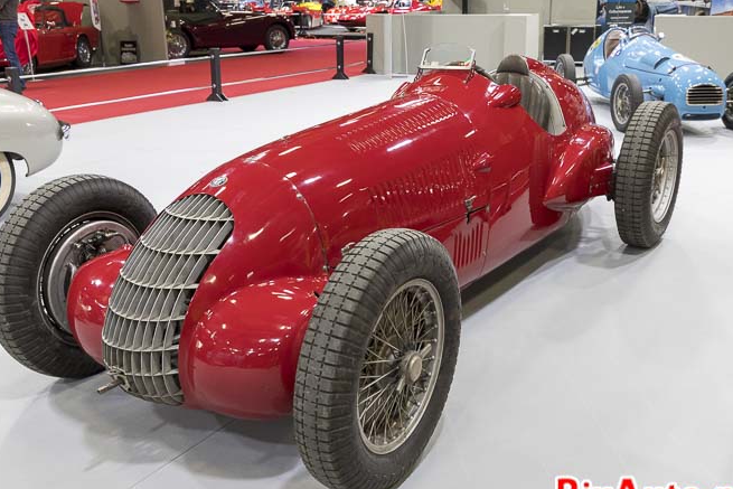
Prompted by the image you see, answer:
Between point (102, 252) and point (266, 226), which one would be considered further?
point (102, 252)

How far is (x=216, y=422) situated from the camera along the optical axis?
9.86 feet

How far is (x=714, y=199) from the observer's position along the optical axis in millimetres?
5939

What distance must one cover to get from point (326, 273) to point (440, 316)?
1.56 feet

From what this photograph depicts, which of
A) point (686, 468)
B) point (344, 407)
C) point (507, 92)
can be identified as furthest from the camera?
point (507, 92)

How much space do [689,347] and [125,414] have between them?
99.5 inches

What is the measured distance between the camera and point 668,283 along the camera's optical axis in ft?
14.1

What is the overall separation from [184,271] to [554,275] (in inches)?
97.8

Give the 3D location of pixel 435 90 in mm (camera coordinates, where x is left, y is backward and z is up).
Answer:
(-370, -4071, 824)

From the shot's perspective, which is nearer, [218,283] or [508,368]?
[218,283]

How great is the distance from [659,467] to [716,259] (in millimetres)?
2393

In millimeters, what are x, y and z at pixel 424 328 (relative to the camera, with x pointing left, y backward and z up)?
(-206, -2705, -297)

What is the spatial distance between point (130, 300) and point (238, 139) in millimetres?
6017

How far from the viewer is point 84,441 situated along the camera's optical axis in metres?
2.91

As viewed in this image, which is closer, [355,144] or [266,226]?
[266,226]

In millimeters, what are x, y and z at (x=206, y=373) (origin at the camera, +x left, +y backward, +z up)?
(514, -2476, -414)

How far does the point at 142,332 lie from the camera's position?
2599mm

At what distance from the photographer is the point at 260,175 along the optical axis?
2966 mm

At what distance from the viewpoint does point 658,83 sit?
836 centimetres

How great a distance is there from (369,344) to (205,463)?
0.78m

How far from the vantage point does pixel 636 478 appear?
262 cm

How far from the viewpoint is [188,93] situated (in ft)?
41.5

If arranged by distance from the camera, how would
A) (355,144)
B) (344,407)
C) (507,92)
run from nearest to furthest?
(344,407)
(355,144)
(507,92)
